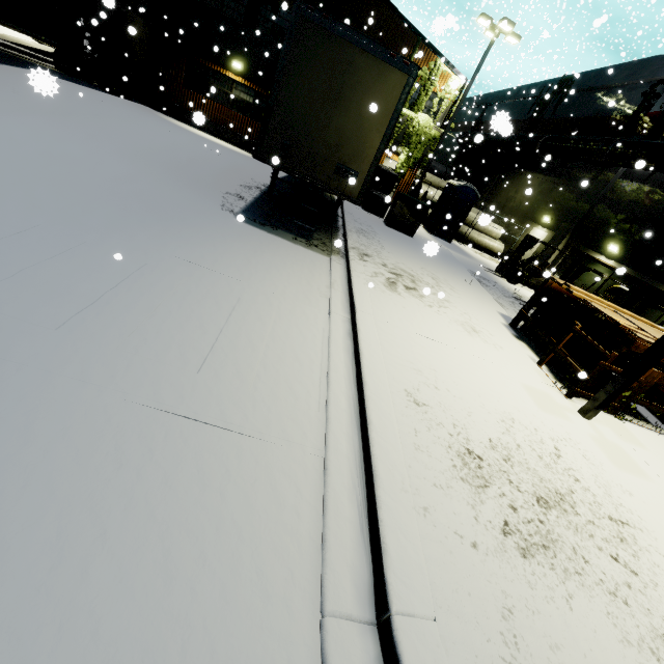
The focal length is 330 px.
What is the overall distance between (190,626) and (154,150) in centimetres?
1156

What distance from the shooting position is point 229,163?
502 inches

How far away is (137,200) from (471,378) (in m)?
7.10

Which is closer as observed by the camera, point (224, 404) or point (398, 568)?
point (398, 568)

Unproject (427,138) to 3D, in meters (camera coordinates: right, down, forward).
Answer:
(5.83, -11.75, 20.16)

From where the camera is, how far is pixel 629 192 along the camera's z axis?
48.3ft

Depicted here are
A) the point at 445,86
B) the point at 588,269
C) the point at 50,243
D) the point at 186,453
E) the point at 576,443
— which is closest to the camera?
the point at 186,453

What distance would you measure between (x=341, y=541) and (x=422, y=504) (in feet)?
2.74

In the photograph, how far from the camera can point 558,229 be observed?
1764 centimetres

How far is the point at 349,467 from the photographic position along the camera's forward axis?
3264 millimetres

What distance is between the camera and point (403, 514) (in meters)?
2.81

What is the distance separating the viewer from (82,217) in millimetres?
5195

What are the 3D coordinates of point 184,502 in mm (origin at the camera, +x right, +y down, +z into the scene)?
(-1106, 1277, 2484)

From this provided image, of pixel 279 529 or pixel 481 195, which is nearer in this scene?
pixel 279 529

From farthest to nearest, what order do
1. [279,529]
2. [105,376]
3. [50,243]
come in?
[50,243]
[105,376]
[279,529]

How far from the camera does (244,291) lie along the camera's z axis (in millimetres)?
5367

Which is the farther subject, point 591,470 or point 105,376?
point 591,470

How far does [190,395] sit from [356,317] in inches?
120

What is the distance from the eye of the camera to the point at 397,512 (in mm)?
2807

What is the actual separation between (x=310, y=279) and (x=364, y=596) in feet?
17.7

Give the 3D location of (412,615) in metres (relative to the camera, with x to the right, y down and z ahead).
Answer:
(0.54, 1.91, 2.23)

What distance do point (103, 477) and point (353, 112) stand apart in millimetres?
7558

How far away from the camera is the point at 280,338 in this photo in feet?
15.4
